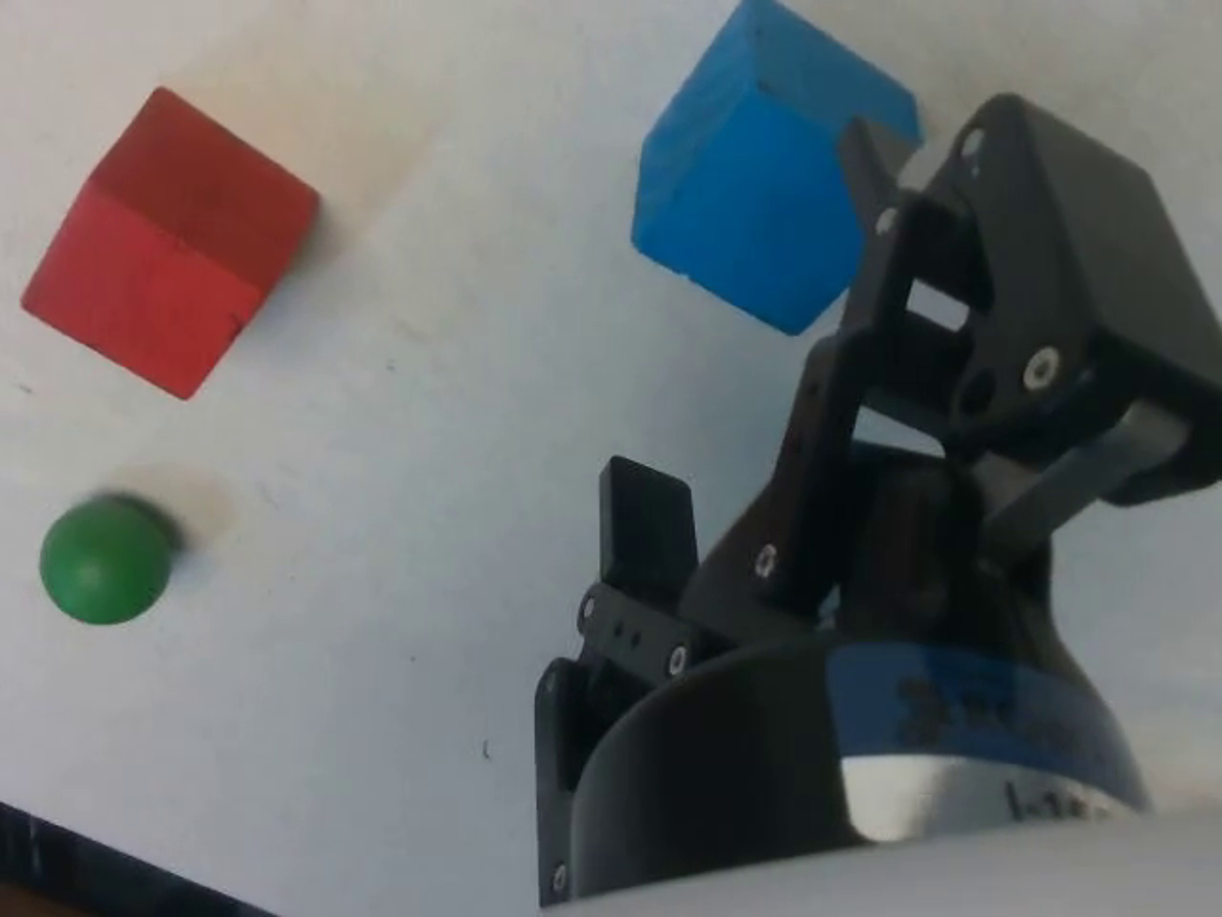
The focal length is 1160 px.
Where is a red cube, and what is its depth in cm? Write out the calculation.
Position in the image: (184, 228)
Edges: (99, 352), (244, 141)
Apparent size = √((244 − 99)² + (352 − 141)²) = 256 px
True size ≈ 6.8 cm
Depth = focal length × true size / apparent size = 1160 × 6.8 / 256 = 30.8 cm
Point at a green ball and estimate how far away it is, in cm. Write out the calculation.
Position in the image: (107, 553)
Edges: (106, 497), (106, 623)
Apparent size = 623 − 497 = 126 px
True size ≈ 4.4 cm
Depth = focal length × true size / apparent size = 1160 × 4.4 / 126 = 40.5 cm
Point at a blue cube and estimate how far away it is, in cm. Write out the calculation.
Position in the image: (745, 209)
Edges: (699, 282), (853, 54)
Apparent size = √((853 − 699)² + (282 − 54)²) = 275 px
True size ≈ 6.6 cm
Depth = focal length × true size / apparent size = 1160 × 6.6 / 275 = 27.8 cm
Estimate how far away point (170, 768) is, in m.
0.558
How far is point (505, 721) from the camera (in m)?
0.509
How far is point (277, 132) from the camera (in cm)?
31.6
